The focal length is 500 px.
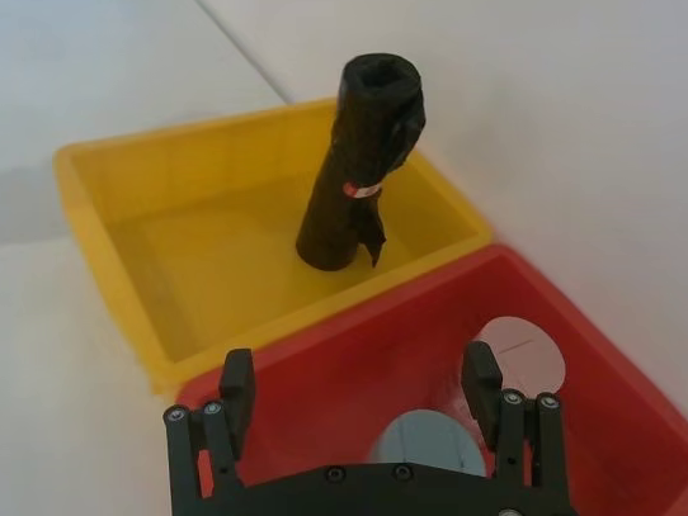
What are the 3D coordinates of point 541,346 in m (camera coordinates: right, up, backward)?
(0.108, -0.049, -0.274)

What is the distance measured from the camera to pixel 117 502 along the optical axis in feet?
0.840

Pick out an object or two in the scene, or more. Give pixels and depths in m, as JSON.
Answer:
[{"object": "black roll", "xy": [357, 176], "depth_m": 0.301}]

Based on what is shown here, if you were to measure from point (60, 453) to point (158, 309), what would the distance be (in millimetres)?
99

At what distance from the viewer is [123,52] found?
19.92 inches

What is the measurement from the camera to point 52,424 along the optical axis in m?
0.273

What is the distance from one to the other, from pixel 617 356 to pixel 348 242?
0.605 feet

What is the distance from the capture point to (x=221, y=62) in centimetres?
53.0

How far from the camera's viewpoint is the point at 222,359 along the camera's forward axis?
24.1cm

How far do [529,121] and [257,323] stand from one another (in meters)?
0.220

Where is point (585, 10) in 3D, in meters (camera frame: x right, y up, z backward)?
(0.130, 0.133, -0.265)

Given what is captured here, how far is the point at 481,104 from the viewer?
1.107 ft

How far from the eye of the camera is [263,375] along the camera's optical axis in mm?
250

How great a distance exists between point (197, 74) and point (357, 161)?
0.299 meters

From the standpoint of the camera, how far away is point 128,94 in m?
0.465

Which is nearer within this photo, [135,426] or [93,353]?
[135,426]

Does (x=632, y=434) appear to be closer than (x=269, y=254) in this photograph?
Yes

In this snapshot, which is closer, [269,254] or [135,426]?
[135,426]
